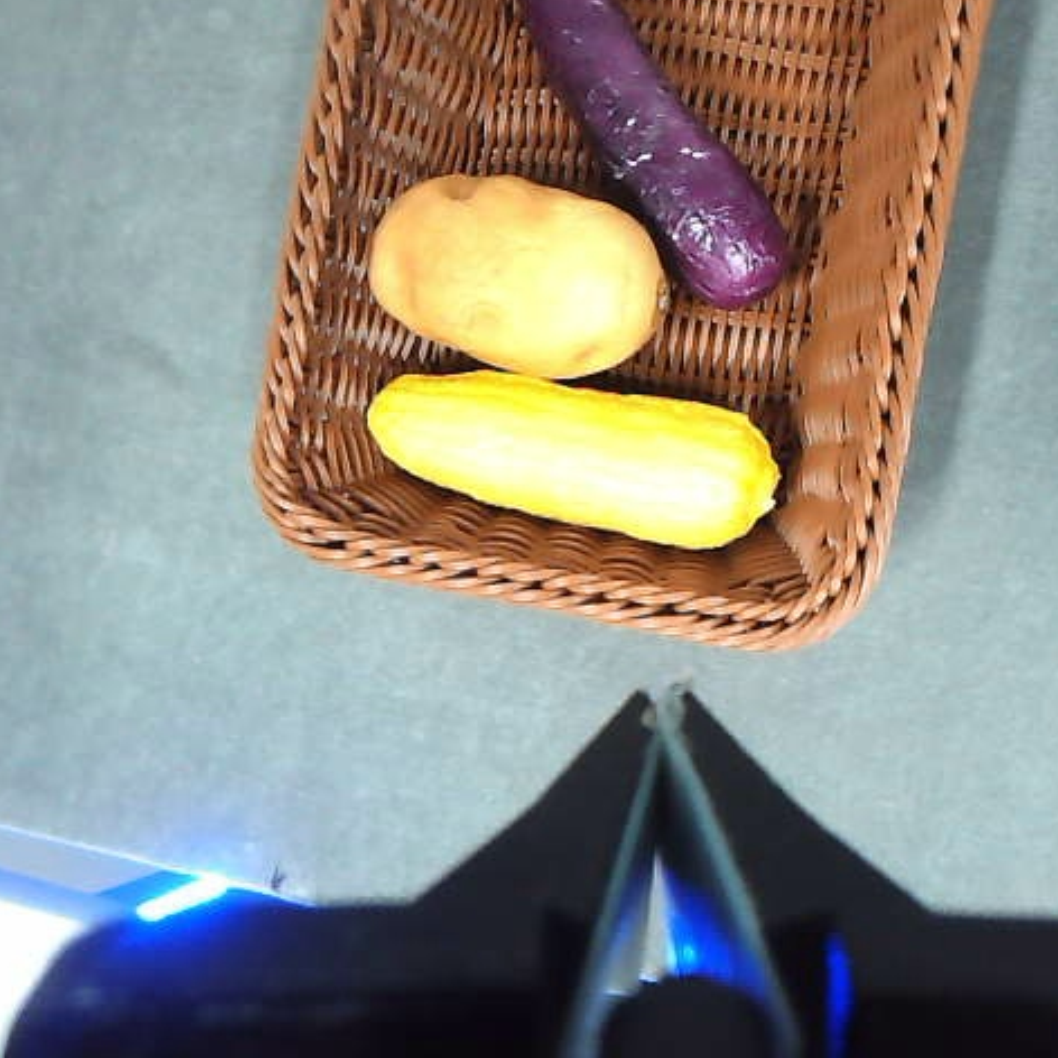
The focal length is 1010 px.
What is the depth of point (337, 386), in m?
0.32
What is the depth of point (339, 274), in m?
0.31
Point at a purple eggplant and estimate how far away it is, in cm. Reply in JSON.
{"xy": [713, 223], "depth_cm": 30.3}
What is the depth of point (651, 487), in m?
0.30
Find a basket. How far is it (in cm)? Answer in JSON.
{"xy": [832, 84], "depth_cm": 34.6}
